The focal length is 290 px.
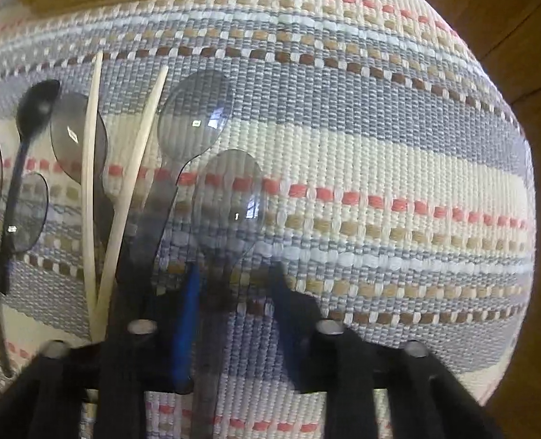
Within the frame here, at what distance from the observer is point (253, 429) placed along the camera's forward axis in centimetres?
16.6

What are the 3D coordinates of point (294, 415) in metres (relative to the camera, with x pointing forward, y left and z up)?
(0.167, -0.021, -0.134)

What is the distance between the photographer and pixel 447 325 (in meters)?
0.171

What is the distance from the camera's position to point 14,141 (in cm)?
16.5

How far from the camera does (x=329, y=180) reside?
172 millimetres

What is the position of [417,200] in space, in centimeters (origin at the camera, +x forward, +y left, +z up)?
(17.4, -9.7, 1.1)

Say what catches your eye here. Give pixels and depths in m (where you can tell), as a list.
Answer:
- black spoon (29, 116)
- striped woven mat (379, 159): 0.174 m
- clear grey plastic spoon (228, 197)

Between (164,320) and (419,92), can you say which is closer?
(164,320)

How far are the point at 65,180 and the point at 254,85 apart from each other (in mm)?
146

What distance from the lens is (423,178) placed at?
17.5 centimetres

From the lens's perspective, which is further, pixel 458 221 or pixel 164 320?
pixel 458 221

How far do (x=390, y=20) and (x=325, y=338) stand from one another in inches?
9.09

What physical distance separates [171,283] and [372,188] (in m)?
0.136

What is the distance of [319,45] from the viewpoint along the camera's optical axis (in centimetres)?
17.5

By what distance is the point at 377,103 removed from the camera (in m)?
0.176

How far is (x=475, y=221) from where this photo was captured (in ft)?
0.574

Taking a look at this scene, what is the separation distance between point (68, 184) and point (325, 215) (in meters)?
0.173
